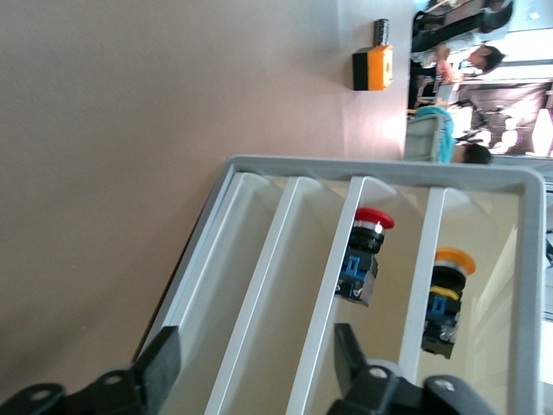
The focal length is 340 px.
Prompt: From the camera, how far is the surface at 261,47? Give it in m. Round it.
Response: about 0.40 metres

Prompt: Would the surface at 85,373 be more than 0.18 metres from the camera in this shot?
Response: yep

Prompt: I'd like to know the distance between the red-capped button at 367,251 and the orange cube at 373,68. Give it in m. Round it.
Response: about 0.53 metres

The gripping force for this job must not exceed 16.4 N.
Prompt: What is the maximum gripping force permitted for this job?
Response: The maximum permitted gripping force is 16.4 N.

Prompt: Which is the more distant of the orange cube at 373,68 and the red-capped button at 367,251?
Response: the orange cube

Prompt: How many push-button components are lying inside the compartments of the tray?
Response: Two components

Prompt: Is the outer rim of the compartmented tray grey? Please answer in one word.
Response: Yes

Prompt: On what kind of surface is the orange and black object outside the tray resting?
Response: A smooth, brownish-grey flat surface

